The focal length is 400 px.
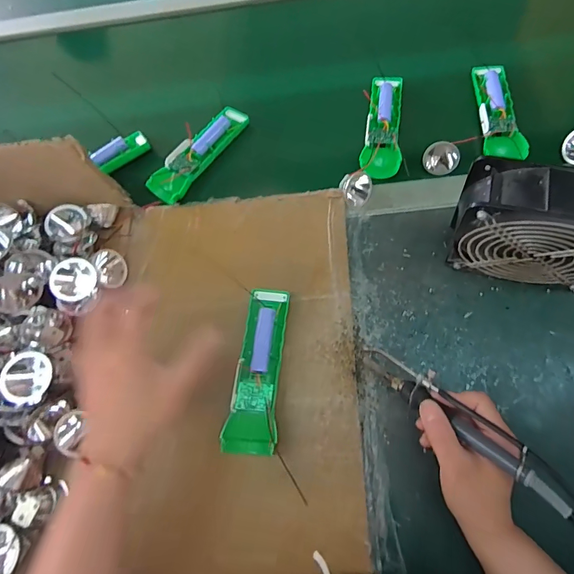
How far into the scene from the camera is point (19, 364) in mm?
411

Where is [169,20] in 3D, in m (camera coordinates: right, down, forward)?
(-0.206, -0.481, 0.699)

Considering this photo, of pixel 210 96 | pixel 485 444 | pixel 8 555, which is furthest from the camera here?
pixel 210 96

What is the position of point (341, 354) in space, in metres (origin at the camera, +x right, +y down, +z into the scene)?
(0.061, 0.068, 0.422)

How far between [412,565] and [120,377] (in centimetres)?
28.6

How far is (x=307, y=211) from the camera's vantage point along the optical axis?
48.9cm

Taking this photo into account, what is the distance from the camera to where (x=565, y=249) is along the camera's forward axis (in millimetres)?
313

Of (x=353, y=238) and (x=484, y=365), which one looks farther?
(x=353, y=238)

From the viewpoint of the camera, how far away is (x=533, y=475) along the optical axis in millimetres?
278

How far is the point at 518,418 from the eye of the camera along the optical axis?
370 mm

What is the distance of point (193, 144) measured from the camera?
0.528m

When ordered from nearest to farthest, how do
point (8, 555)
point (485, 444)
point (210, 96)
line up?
point (485, 444), point (8, 555), point (210, 96)

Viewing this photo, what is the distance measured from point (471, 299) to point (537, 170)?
161 millimetres

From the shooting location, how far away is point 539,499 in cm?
27.5

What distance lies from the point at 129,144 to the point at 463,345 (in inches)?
19.76

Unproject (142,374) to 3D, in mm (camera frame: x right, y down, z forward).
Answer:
(-107, 64, 334)

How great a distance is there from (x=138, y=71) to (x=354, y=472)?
0.732m

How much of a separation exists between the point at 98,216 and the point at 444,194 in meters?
0.416

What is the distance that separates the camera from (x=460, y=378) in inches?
15.46

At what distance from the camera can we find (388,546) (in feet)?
1.189

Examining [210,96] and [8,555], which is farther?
[210,96]

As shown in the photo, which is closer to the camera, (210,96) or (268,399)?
(268,399)

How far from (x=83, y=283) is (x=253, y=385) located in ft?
0.743
